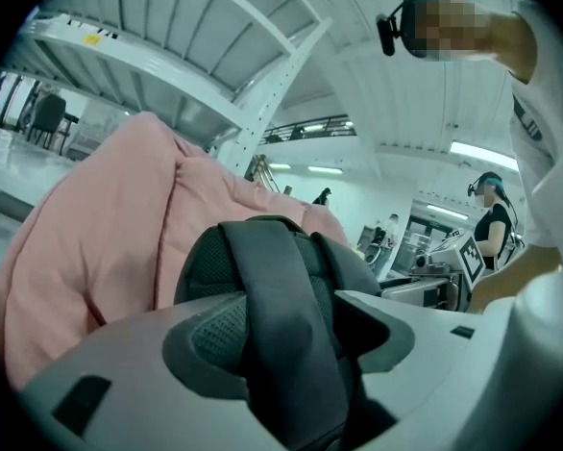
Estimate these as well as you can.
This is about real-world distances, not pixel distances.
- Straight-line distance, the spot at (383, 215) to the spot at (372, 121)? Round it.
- About 2.2 m apart.
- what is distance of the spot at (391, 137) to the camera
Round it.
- I'd say 2.0 m.
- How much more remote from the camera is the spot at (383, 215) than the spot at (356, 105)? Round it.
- About 1.5 m further away.
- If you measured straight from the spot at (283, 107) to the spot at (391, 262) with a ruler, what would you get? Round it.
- Approximately 5.8 m.
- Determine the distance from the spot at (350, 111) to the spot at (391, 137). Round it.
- Roughly 1.1 m in a straight line.
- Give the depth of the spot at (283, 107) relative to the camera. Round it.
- I'd estimate 4.2 m.
